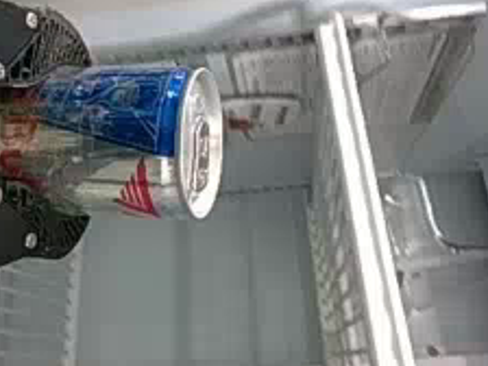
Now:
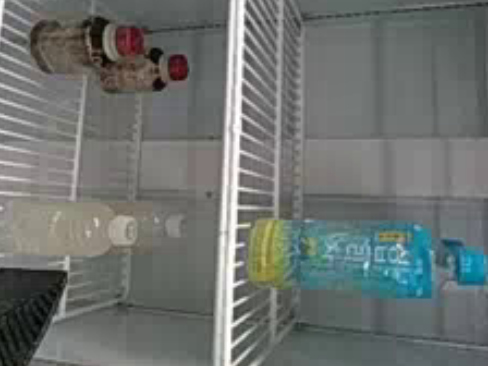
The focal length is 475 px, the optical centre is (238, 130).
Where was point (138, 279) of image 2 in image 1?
out of view
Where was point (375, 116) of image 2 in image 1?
[179, 339]
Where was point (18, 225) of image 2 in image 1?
out of view
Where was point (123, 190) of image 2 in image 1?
out of view
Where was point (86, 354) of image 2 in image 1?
out of view
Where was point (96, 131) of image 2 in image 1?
out of view
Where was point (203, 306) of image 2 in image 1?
out of view
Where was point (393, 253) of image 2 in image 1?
out of view
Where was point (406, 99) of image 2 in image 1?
[217, 311]
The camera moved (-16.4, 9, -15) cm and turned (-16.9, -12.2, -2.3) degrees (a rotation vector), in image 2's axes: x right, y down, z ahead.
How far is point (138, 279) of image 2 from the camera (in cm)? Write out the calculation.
Match in image 1: out of view, so can't triangulate
Estimated depth: about 78.0 cm
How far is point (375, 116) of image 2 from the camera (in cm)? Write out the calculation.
Match in image 1: (179, 339)
Lens distortion: small
With the camera's turn undone = (179, 339) rotated by (16.9, 12.2, 2.3) degrees = (277, 186)
Disparity in x = 277 - 375 = -98 px
Pixels from centre = 277 - 238 = 39 px
Depth = (focal length * move right - pixels from centre * move ahead) / disparity = (475 * (-16.4) - 39 * (-15)) / (-98) = (-7790 - (-585)) / (-98) = -7205 / (-98) = 73.5 cm
